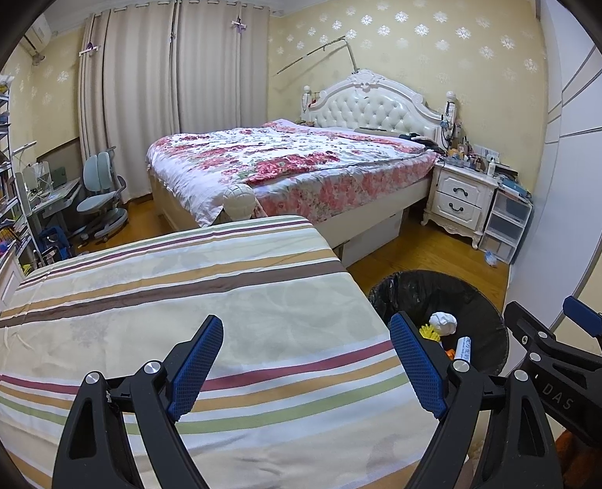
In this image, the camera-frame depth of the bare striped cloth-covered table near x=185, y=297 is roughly 28 cm.
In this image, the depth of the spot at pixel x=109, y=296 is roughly 26 cm.
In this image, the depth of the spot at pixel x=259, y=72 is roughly 265 cm.
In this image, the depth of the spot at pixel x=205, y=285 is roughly 30 cm.
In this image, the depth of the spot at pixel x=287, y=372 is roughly 20 cm.
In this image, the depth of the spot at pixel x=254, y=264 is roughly 34 cm.
